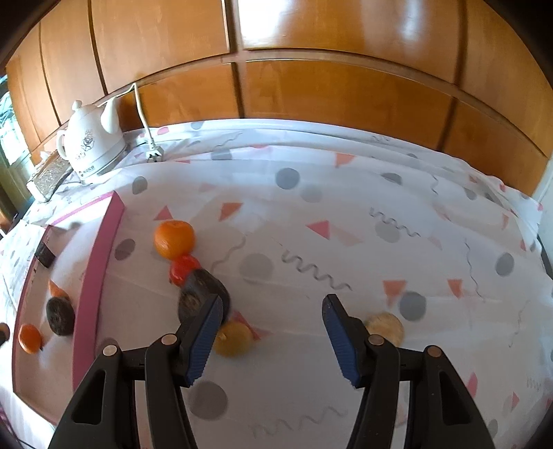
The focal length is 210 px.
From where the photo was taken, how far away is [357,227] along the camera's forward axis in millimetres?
215

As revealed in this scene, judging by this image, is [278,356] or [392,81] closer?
[278,356]

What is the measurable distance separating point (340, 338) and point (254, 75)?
388 millimetres

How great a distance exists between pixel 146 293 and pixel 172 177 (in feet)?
0.56

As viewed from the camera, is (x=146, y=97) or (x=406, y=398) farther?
(x=146, y=97)

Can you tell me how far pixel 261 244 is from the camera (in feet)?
0.68

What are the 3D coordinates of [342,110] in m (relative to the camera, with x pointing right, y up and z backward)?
(0.120, 0.223, -0.298)

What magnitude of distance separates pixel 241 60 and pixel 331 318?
0.40 meters

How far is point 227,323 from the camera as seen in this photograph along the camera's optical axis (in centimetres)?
14.1

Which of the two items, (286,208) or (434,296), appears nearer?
(434,296)

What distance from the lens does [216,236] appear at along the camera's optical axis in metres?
0.21

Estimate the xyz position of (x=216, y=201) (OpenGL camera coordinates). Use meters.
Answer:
(-0.066, 0.048, -0.246)

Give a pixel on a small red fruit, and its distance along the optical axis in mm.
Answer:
(184, 269), 166 mm

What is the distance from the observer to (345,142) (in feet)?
0.96

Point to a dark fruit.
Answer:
(202, 299)

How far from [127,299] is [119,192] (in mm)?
196

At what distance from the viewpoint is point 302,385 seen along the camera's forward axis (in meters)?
0.13

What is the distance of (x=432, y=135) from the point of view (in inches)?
10.59

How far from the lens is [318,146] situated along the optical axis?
0.29 meters

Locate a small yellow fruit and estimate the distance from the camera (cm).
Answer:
(232, 340), 13.1 cm
